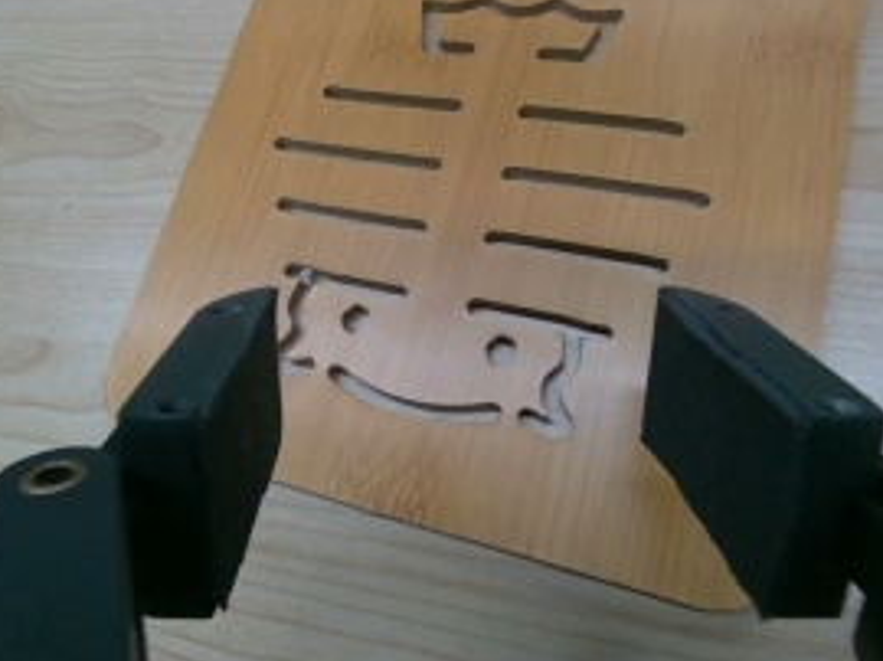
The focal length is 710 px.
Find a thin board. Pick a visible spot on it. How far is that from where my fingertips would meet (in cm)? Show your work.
Where the fingertips would meet: at (463, 338), depth ≈ 11.2 cm
Thin board: at (528, 129), depth ≈ 15.5 cm
Ahead = object depth - fingertip depth = 15.5 - 11.2 = 4.3 cm
Right of the fingertips ≈ 1.7 cm
Down from the fingertips ≈ -4.3 cm
Straight-line distance = sqrt(ahead^2 + right^2 + down^2) = sqrt(4.3^2 + 1.7^2 + (-4.3)^2) = 6.3 cm
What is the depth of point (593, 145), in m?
0.150
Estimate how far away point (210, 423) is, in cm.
7.1
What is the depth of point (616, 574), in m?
0.123
